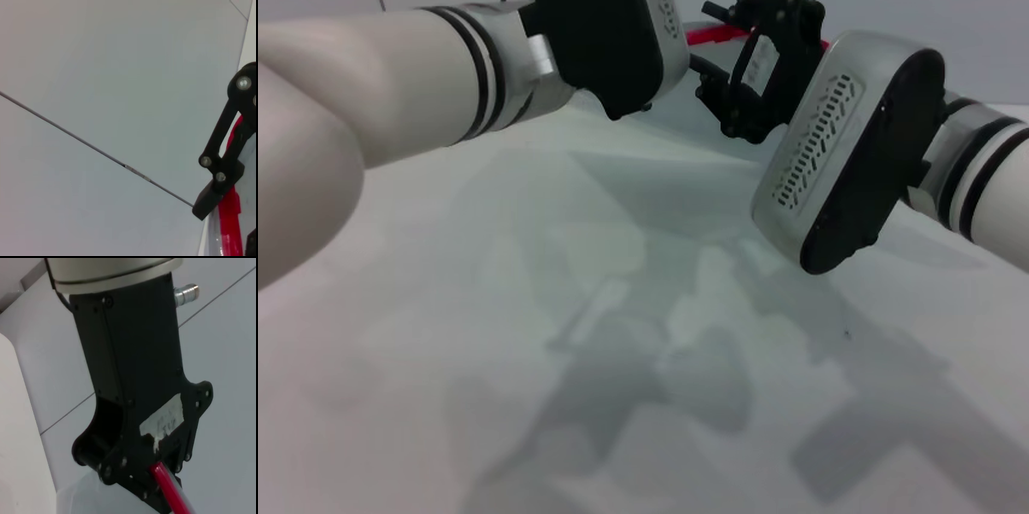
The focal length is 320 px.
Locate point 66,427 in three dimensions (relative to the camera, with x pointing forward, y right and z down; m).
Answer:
(0.588, -0.112, 0.077)

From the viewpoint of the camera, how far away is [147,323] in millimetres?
128

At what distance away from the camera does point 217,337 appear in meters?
0.508

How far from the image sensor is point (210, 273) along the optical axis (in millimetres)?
572

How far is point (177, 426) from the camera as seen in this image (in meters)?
0.158

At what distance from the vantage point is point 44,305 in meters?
0.803

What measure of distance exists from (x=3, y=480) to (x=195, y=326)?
14.73 inches

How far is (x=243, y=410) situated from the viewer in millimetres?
438

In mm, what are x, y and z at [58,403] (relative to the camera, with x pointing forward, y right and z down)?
(627, -136, 34)

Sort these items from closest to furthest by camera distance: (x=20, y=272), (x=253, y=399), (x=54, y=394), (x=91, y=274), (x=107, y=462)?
(x=91, y=274), (x=107, y=462), (x=253, y=399), (x=54, y=394), (x=20, y=272)

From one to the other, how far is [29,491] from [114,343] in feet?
1.366

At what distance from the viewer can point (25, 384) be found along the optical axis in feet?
2.305

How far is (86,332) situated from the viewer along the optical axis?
12.9 centimetres

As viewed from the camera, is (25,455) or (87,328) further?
(25,455)

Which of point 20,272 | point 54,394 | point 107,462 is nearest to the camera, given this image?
point 107,462

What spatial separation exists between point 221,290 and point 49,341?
15.10 inches

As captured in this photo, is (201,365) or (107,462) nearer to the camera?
(107,462)

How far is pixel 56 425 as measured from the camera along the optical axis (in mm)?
603

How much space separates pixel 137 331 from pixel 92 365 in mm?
25

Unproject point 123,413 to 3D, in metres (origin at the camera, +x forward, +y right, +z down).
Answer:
(0.135, -0.002, 0.012)

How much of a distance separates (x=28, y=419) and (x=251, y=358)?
0.398 m

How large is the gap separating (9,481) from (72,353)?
0.301 meters
